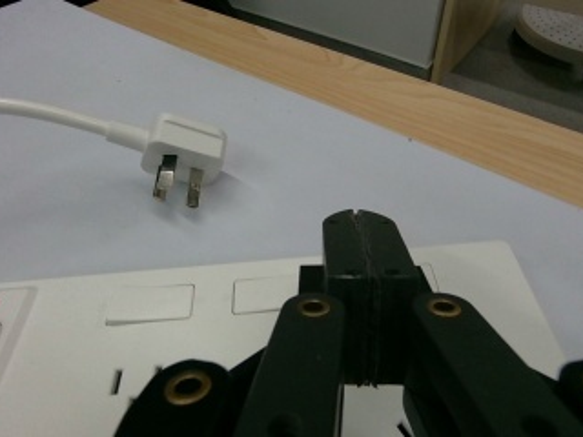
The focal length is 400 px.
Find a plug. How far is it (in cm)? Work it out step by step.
Position in the image: (184, 153)
Endpoints: (144, 151), (217, 172)
Apparent span = sqrt((217 - 144)^2 + (172 - 151)^2) = 76 px
Real span: about 3.4 cm
Depth = focal length * real span / apparent span = 400 * 3.4 / 76 = 17.9 cm
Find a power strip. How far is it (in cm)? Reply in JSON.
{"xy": [55, 346], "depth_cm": 13.1}
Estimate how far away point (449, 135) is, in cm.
27.2
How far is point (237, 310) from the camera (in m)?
0.14
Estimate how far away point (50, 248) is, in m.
0.19
